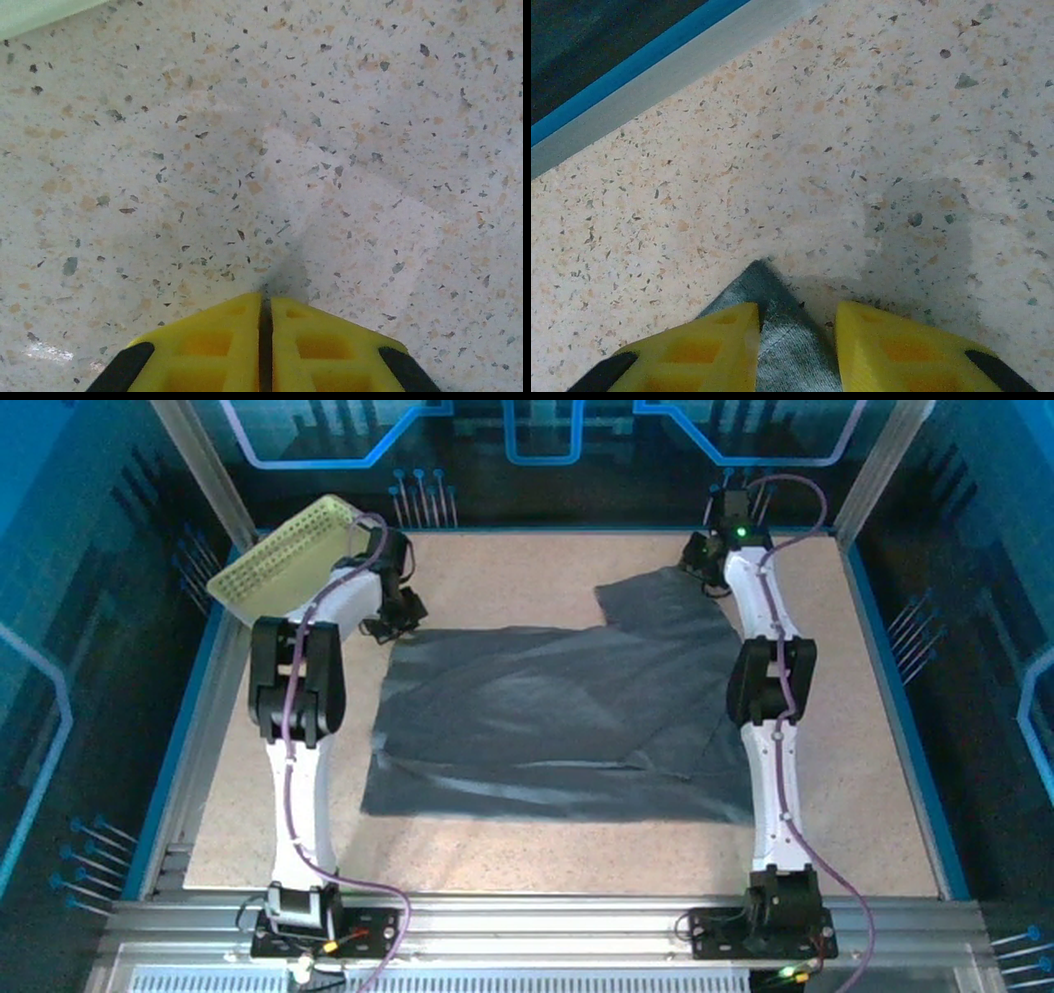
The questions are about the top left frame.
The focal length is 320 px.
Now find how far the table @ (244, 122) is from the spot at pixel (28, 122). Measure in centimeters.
5.4 cm

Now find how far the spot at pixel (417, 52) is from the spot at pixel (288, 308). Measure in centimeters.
8.0 cm

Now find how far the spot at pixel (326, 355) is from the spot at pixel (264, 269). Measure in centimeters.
2.9 cm

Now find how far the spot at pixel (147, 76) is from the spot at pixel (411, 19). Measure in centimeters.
7.4 cm

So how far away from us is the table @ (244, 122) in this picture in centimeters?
8.6 cm

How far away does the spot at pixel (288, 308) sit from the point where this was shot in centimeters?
8.1 cm

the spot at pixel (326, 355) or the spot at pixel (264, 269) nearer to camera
the spot at pixel (326, 355)

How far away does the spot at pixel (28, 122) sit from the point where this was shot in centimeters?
7.8 cm

